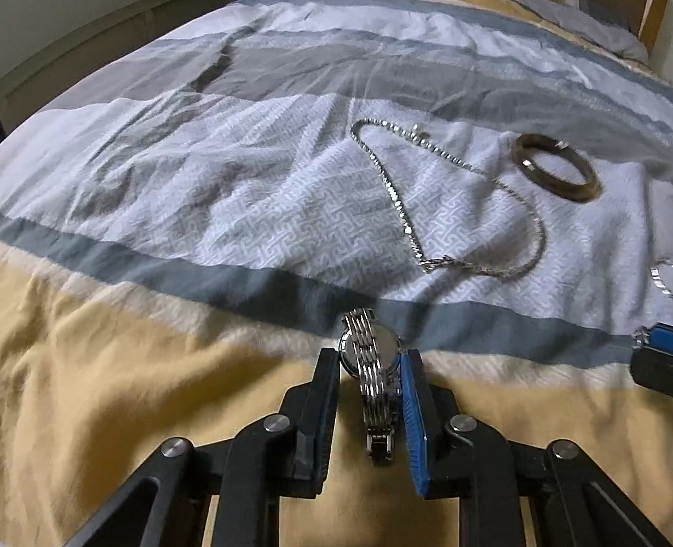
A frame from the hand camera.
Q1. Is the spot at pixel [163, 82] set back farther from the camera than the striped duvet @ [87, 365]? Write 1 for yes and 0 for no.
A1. 1

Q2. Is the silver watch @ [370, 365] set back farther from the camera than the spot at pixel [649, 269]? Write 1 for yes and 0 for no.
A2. 0

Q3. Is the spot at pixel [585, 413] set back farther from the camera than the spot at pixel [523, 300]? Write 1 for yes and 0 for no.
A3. 0

